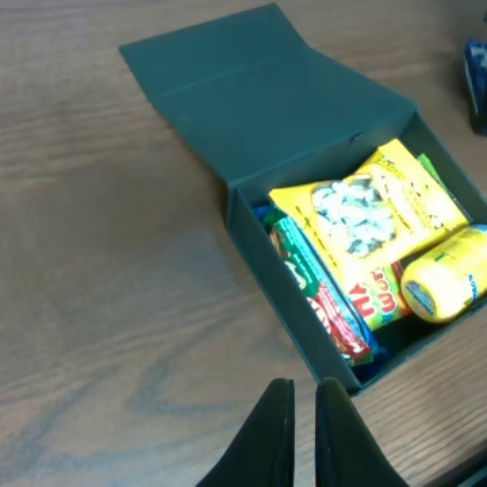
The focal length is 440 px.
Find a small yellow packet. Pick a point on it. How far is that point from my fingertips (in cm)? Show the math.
Where the fingertips would meet: pixel (297, 399), depth ≈ 9.5 cm
Small yellow packet: pixel (375, 215), depth ≈ 39.8 cm
Ahead = object depth - fingertip depth = 39.8 - 9.5 = 30.3 cm
Right of the fingertips ≈ 6.7 cm
Down from the fingertips ≈ -5.9 cm
Distance = sqrt(ahead^2 + right^2 + down^2) = sqrt(30.3^2 + 6.7^2 + (-5.9)^2) = 31.6 cm
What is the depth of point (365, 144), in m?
0.413
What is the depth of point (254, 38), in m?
0.509
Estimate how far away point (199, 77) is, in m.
0.473
